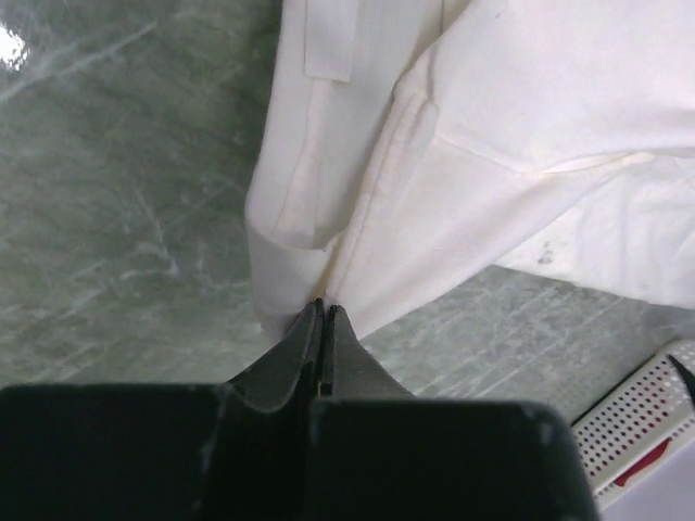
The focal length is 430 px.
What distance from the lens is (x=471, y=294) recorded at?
12.42 inches

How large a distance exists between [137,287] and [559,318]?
0.37 metres

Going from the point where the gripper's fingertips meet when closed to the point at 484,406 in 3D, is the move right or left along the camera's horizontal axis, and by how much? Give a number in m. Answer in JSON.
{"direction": "right", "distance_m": 0.017}

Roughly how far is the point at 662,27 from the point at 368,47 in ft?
0.55

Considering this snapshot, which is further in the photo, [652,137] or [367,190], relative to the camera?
[652,137]

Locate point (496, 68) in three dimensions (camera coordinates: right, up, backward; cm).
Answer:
(7.1, 9.2, -19.9)

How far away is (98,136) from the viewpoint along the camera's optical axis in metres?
0.15

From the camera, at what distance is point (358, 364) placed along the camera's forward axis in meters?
0.09

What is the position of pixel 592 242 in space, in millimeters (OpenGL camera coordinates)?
(192, 16, -329)

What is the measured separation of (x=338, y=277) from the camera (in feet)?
0.56

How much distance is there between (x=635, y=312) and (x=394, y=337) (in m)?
0.35

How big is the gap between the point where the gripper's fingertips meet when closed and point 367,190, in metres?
0.07

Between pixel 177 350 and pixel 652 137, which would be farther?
pixel 652 137

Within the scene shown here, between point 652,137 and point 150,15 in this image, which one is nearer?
point 150,15

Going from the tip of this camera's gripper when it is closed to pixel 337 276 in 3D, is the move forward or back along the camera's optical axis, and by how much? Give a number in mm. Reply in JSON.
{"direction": "forward", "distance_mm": 22}

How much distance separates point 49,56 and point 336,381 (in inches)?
5.44

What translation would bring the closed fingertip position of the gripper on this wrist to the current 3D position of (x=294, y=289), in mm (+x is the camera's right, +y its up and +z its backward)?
(-14, 8, -15)

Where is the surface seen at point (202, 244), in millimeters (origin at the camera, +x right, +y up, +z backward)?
(-66, 9, -197)

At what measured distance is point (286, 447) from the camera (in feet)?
0.18

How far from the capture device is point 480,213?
0.23m

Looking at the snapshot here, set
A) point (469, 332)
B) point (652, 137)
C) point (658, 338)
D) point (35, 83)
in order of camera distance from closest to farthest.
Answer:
point (35, 83) → point (652, 137) → point (469, 332) → point (658, 338)

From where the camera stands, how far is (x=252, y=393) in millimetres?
73

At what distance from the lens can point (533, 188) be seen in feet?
0.80

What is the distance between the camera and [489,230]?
24.0 centimetres

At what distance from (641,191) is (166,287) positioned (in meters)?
0.33

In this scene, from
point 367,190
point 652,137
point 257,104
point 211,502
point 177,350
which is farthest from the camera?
point 652,137

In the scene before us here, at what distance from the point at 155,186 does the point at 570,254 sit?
0.30 meters
